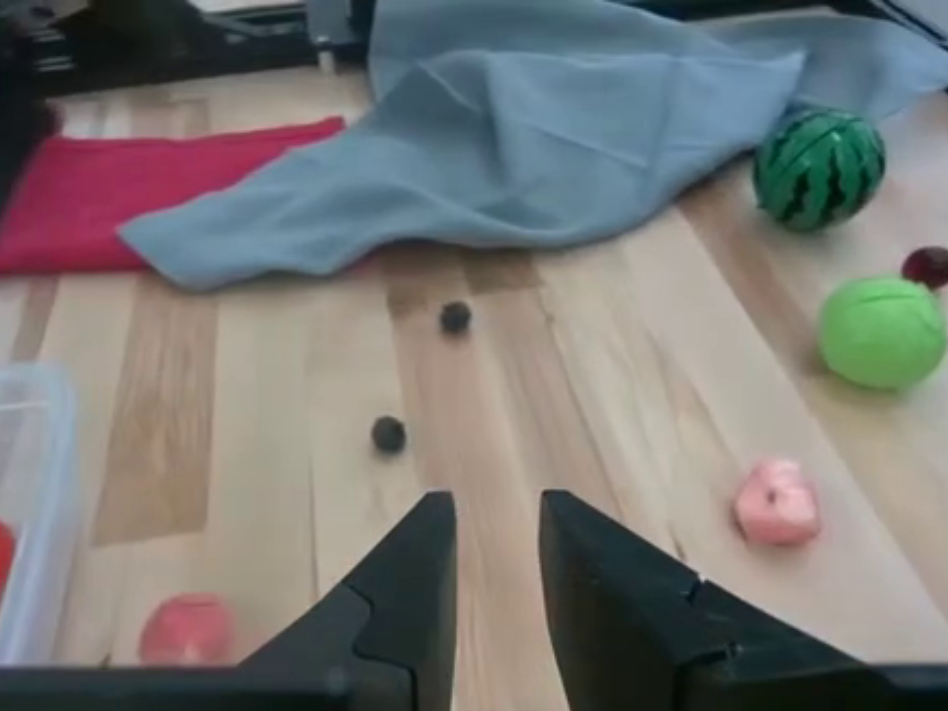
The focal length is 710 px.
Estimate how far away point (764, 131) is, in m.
0.428
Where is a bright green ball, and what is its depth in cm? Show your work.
Pixel: (883, 331)
Edge pixels: (882, 277), (882, 390)
Size in pixels = 390 - 277 = 113 px
True size ≈ 4.9 cm
Distance = focal length · true size / size in pixels = 710 · 4.9 / 113 = 30.8 cm
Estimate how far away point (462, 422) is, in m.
0.313
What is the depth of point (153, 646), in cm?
23.5
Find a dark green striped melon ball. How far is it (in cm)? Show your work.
Pixel: (820, 166)
Edge pixels: (772, 130), (862, 206)
Size in pixels = √((862 - 772)² + (206 - 130)²) = 118 px
True size ≈ 6.0 cm
Distance = focal length · true size / size in pixels = 710 · 6.0 / 118 = 36.1 cm
